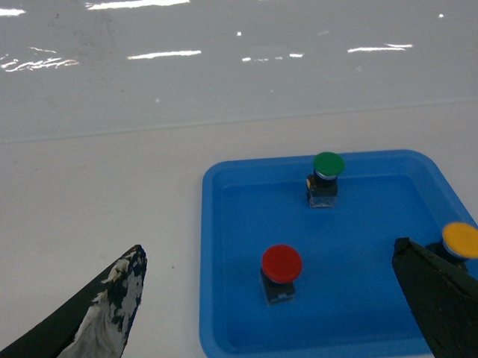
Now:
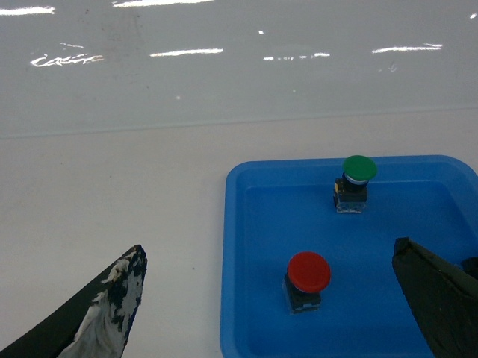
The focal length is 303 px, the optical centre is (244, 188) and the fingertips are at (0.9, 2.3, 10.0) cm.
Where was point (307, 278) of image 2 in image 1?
[280, 269]
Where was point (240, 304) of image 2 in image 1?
[219, 299]
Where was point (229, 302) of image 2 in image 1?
[207, 297]
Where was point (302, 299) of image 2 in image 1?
[277, 290]
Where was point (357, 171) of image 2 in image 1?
[326, 167]
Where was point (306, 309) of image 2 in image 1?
[282, 299]
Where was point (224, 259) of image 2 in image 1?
[202, 256]
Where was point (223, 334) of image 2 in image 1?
[203, 329]
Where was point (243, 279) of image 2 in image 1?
[221, 275]
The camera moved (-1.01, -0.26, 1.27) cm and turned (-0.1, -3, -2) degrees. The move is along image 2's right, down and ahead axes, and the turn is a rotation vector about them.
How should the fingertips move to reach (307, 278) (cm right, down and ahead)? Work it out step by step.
In image 1: (280, 269)
Lens distortion: small
Corrected for the turn = (280, 269) rotated by (0.1, 3, 2) degrees = (293, 271)
Parallax in x = 293 - 307 = -14 px
Pixels from centre = 293 - 244 = 49 px
Depth = (focal length × move right - pixels from centre × move ahead) / parallax = (303 × (-1.01) - 49 × 1.27) / (-14) = (-306.03 - 62.23) / (-14) = -368.26 / (-14) = 26.3 cm
Right of the camera = (x - centre x) × depth / focal length = (307 - 244) × 26.3 / 303 = 5.5 cm
Down from the camera = (y - centre y) × depth / focal length = (278 - 188) × 26.3 / 303 = 7.8 cm
From the fingertips = (right, down, depth) - fingertips = (5.5, 7.8, 26.3) - (0.9, 2.3, 10.0) = (4.6, 5.5, 16.3) cm
If I closed now, would that point be between the fingertips? no
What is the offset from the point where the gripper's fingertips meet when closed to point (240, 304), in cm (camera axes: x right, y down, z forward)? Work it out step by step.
In image 1: (219, 299)
Lens distortion: small
Corrected for the turn = (219, 299) rotated by (0.1, 3, 2) degrees = (231, 297)
Parallax in x = 231 - 240 = -9 px, too small to triangulate
Estimated depth ≈ 30.8 cm
Right of the camera = (x - centre x) × depth / focal length = (240 - 244) × 30.8 / 303 = -0.4 cm
Down from the camera = (y - centre y) × depth / focal length = (304 - 188) × 30.8 / 303 = 11.8 cm
From the fingertips = (right, down, depth) - fingertips = (-0.4, 11.8, 30.8) - (0.9, 2.3, 10.0) = (-1.3, 9.5, 20.8) cm
If I closed now, would that point be between the fingertips? no
